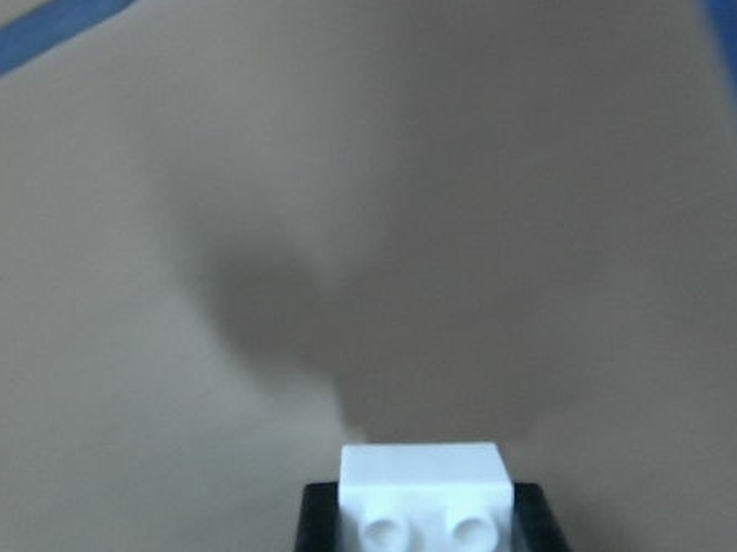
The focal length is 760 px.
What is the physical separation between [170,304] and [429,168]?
7.7 centimetres

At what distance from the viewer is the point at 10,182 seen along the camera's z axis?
7.86 inches

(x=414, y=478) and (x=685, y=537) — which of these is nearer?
(x=414, y=478)

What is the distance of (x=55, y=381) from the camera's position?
20.8 centimetres

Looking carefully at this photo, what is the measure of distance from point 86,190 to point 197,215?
0.030 m

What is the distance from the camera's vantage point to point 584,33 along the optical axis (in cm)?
18.7

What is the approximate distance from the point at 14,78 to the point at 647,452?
0.192 m

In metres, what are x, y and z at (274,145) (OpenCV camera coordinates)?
(-0.024, -0.033, 0.195)

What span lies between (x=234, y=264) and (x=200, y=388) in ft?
0.115

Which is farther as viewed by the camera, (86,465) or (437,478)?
(86,465)

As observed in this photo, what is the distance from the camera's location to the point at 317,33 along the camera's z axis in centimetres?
19.0

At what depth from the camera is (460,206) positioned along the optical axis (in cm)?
19.5

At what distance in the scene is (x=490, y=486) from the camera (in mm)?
143

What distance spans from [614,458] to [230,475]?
0.103 meters

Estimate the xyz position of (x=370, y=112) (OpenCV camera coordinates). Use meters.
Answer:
(0.000, -0.042, 0.192)

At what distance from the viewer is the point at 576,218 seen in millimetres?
194

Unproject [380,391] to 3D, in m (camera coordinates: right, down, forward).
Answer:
(0.003, 0.031, 0.204)

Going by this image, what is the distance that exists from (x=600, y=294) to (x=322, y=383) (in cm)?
7.7

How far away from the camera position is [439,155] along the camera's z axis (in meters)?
0.193

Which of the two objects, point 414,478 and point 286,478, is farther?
point 286,478

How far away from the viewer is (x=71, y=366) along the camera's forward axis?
20.7 cm
